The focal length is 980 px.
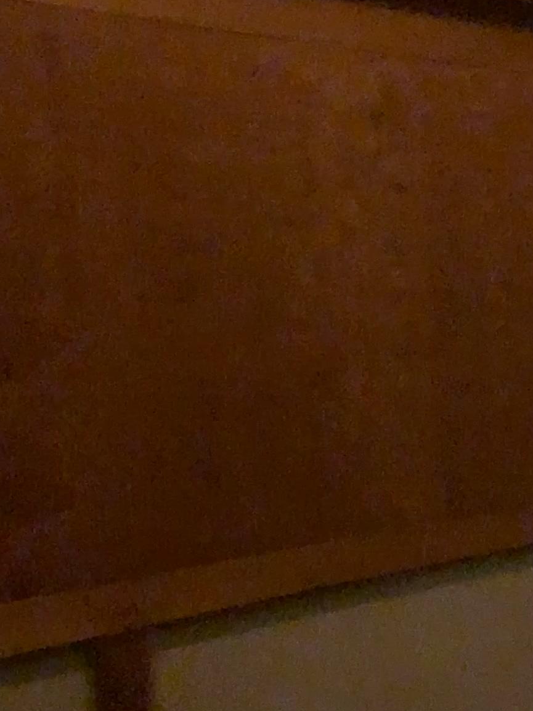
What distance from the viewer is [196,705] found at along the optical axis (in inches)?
81.7

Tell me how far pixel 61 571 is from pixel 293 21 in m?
1.28

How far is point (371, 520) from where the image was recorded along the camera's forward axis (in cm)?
229

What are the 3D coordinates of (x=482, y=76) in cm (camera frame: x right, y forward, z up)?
(56, 251, 72)

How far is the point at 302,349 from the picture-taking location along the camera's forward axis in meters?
2.20

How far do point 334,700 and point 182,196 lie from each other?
1.19 m

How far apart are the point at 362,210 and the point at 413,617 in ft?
3.26

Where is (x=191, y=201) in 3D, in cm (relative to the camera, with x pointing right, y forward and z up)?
(-16, 207, 32)

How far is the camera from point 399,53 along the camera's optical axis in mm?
2364

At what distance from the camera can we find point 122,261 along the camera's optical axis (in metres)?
1.98

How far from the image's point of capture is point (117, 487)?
77.2 inches

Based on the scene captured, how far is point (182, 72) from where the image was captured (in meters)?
2.06

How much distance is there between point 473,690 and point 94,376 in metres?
1.31

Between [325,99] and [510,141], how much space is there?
0.59 m

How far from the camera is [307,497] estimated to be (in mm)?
2197

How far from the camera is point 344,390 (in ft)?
7.41

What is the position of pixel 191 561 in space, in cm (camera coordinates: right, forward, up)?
(-16, 205, -43)
